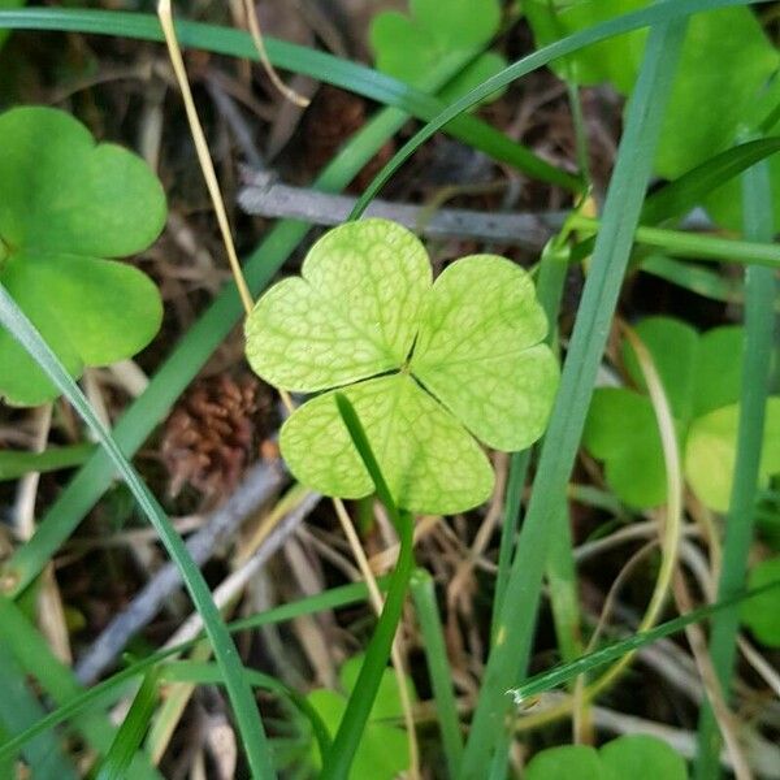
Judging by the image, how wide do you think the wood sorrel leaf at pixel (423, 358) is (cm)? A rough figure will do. 3 centimetres
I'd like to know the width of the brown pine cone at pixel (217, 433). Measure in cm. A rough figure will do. 1 centimetre
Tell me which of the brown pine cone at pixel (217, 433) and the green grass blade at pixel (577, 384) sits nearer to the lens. the green grass blade
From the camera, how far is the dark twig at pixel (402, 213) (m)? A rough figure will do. 0.17 metres
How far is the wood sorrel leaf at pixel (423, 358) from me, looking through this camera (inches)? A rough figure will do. 6 inches
